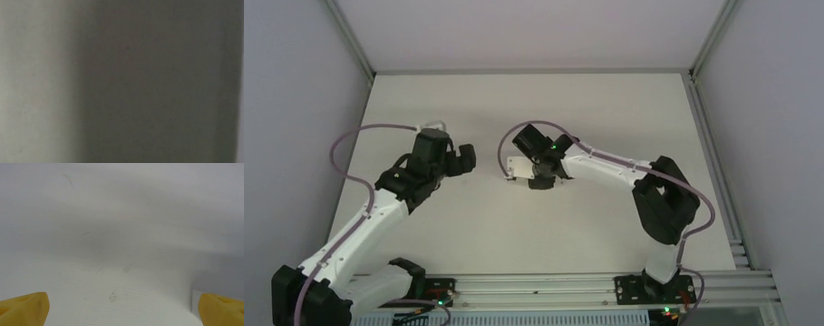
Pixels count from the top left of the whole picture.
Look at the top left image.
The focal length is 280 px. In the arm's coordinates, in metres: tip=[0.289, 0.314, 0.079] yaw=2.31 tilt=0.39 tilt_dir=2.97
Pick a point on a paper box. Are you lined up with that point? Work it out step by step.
Paper box: pixel (113, 61)
Spot straight below the gripper: (74, 96)
Offset right in the picture ~ -0.011 m, ignoring height (the point only appears right of the landing spot because of the viewpoint)
Offset up in the picture ~ 0.043 m
Picture right, in the arm's axes = (cos(yaw), sin(yaw)) = (cos(2.31), sin(2.31)) = (-0.674, 0.739)
Picture up, in the arm's axes = (-sin(yaw), cos(yaw)) = (-0.739, -0.674)
Move = offset right * picture right + offset up * picture up = -0.011 * (-0.674, 0.739) + 0.043 * (-0.739, -0.674) = (-0.024, -0.037) m
New position = tip + move = (0.289, 0.314) + (-0.024, -0.037) = (0.265, 0.277) m
Distance to move = sqrt((-0.024)**2 + (-0.037)**2) = 0.044 m
Lined up (within 0.02 m)? 0.044 >= 0.02, so no
